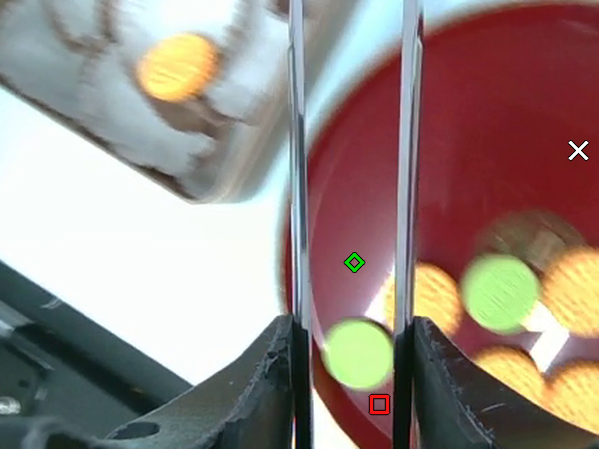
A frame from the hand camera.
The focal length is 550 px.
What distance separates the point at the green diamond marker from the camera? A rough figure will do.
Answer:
34 cm
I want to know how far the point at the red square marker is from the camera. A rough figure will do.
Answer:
34 cm
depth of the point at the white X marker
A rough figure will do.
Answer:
30 cm
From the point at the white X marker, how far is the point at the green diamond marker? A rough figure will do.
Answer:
15 cm
